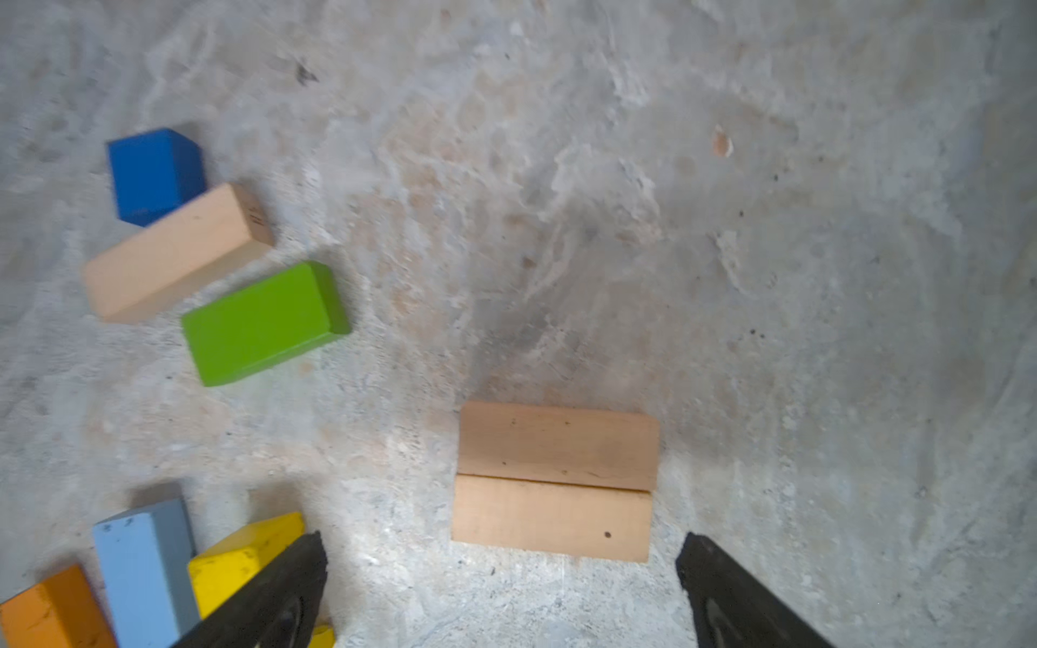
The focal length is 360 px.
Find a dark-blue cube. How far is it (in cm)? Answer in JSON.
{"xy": [156, 160], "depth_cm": 14.9}
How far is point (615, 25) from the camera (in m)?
0.146
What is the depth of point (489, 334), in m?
0.153
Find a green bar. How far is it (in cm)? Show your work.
Pixel: (278, 318)
Edges: (192, 355), (336, 293)
Apparent span = √((336 - 192)² + (355 - 293)²) = 157 px
Physical span ≈ 6.3 cm
Distance = focal length · physical span / apparent span = 360 · 6.3 / 157 = 14.4 cm
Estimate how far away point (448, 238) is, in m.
0.154
